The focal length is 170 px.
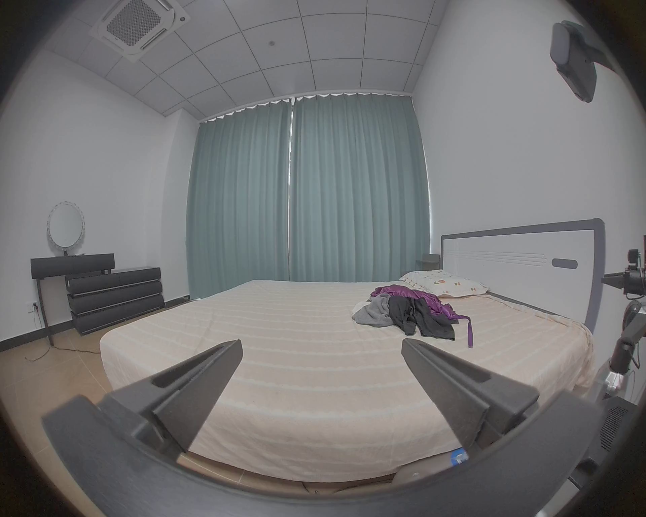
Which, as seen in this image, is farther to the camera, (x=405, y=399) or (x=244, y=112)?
(x=244, y=112)

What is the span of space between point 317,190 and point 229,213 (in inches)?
47.14

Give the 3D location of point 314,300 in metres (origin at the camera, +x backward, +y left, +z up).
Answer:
(-1.082, 0.051, -0.264)

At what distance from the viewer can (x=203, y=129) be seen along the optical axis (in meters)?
2.101

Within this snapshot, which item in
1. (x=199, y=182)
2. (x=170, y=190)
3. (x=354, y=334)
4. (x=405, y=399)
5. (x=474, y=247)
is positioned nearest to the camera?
(x=405, y=399)

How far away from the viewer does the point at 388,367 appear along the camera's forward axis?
1.378 ft

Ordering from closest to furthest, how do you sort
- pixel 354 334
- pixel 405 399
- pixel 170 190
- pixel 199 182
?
pixel 405 399 < pixel 354 334 < pixel 170 190 < pixel 199 182

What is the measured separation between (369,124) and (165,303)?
3604mm

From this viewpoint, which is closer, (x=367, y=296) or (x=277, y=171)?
(x=367, y=296)

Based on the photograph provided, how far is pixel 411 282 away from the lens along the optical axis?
141.2 cm

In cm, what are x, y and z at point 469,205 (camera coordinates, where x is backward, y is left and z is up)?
(-113.2, -120.4, 43.1)

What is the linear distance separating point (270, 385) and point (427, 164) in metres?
2.467

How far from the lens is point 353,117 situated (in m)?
1.869

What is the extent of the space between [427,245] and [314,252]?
1.369 m

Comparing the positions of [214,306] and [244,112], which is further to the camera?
[244,112]

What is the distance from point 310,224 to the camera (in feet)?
6.614

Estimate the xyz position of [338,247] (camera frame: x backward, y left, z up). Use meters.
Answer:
(-2.001, -0.185, 0.126)

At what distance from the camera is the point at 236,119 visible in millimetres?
2032

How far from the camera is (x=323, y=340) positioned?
0.594 m

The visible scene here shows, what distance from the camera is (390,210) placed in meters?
1.918

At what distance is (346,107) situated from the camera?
6.124ft

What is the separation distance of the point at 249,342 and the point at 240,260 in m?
1.804

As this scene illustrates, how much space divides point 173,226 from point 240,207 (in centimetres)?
105.6
